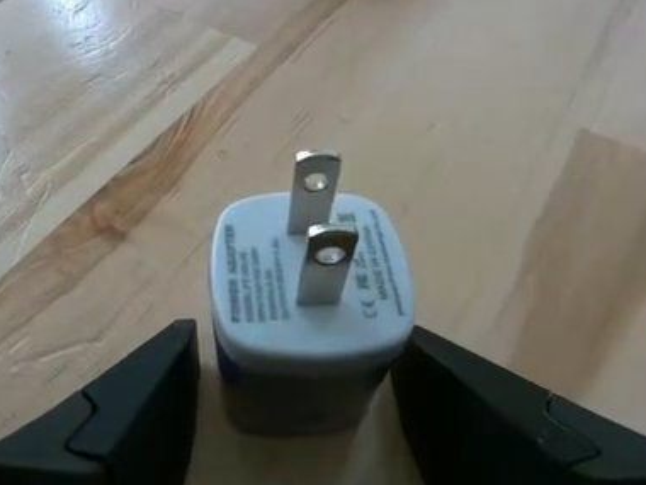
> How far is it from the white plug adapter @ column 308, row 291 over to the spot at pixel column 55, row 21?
About 144 mm apart.
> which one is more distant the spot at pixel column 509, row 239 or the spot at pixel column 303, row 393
The spot at pixel column 509, row 239 is further.
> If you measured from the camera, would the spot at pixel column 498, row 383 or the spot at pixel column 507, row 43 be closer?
The spot at pixel column 498, row 383 is nearer the lens.
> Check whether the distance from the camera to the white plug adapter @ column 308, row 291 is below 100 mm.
yes
